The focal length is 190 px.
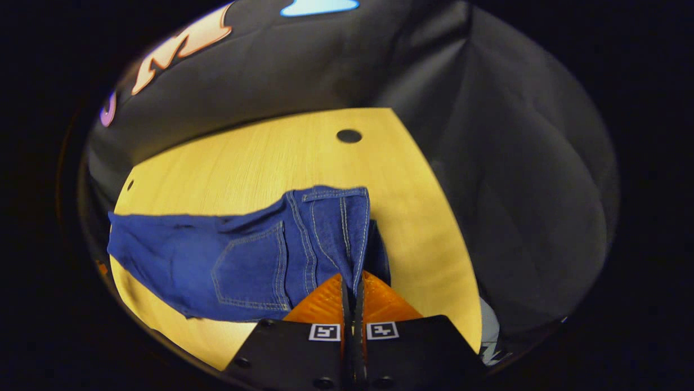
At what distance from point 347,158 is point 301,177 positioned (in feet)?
0.234

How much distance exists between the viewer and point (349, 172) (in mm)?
233

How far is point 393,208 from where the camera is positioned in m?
0.204

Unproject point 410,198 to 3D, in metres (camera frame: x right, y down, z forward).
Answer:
(0.079, 0.003, 0.213)

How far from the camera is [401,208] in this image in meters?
0.204

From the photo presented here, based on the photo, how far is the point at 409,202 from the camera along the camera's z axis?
20.9 cm

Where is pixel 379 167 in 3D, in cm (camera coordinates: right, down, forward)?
(4.4, -4.4, 24.1)

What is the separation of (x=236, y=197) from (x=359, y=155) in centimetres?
18.5

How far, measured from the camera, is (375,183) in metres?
0.224

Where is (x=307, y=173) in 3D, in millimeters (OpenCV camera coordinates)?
(-52, -33, 233)

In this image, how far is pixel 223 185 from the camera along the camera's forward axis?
221mm

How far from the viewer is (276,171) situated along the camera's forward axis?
23.5 cm

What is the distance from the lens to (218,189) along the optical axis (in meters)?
0.217

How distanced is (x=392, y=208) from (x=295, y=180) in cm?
12.8

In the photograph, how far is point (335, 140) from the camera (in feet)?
0.901
